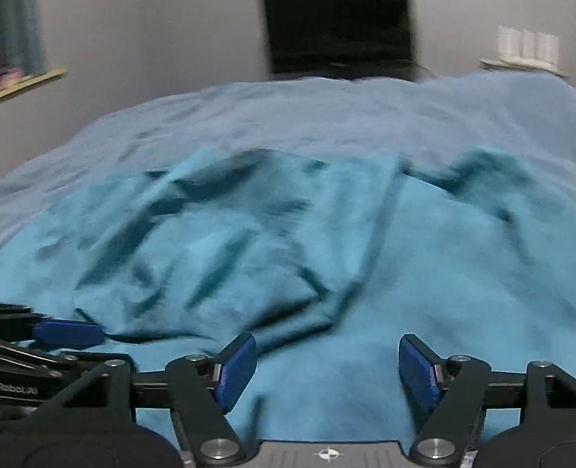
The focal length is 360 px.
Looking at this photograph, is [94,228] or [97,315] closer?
[97,315]

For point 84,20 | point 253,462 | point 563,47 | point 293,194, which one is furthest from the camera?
point 84,20

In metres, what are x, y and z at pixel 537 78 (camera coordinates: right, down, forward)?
(0.456, -0.299, 0.519)

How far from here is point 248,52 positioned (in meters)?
1.92

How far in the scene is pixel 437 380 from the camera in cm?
8.5

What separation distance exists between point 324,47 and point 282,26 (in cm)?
26.6

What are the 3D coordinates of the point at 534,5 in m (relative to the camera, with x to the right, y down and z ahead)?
(1.090, -1.077, 1.137)

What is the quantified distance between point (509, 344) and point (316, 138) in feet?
1.47

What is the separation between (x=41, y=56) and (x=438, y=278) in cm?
237.3

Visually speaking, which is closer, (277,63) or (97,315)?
(97,315)

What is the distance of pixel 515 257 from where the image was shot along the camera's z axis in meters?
0.20

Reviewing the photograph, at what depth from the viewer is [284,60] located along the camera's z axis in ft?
5.89

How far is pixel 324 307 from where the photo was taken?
20.9 cm

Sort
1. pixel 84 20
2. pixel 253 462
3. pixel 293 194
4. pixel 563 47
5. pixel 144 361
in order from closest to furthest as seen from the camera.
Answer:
pixel 253 462
pixel 144 361
pixel 293 194
pixel 563 47
pixel 84 20

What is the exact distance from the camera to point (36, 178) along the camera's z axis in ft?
2.08

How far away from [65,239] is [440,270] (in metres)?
0.33

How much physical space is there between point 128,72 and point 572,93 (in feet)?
8.11

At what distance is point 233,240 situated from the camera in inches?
9.68

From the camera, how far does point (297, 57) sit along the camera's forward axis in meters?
1.75

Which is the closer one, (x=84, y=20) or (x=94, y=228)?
(x=94, y=228)

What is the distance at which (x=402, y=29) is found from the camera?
1457 mm

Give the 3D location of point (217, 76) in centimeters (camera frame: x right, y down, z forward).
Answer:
(-44.9, -96.7, 207.4)

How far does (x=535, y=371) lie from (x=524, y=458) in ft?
0.12
